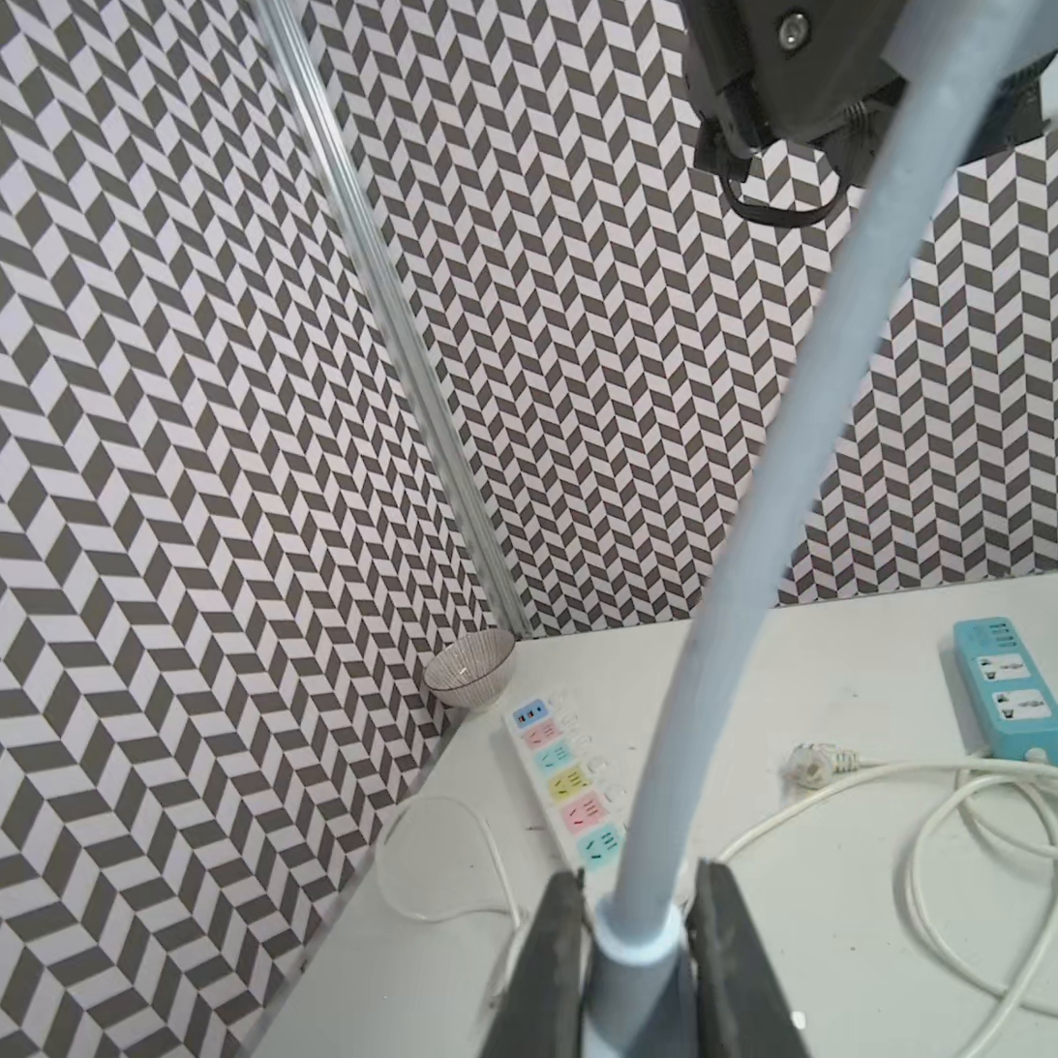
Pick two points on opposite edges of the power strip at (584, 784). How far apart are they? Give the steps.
Real span: about 7.0 cm
Endpoints: (541, 807), (615, 769)
Span in pixels = sqrt((615 - 541)^2 + (807 - 769)^2) = 83 px
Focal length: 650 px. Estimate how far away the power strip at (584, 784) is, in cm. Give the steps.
Depth = focal length * real span / span in pixels = 650 * 7.0 / 83 = 54.8 cm
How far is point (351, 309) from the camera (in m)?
0.747
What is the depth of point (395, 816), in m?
0.640
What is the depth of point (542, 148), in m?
0.685
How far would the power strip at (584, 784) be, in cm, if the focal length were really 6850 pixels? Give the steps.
Depth = focal length * real span / span in pixels = 6850 * 7.0 / 83 = 577.7 cm
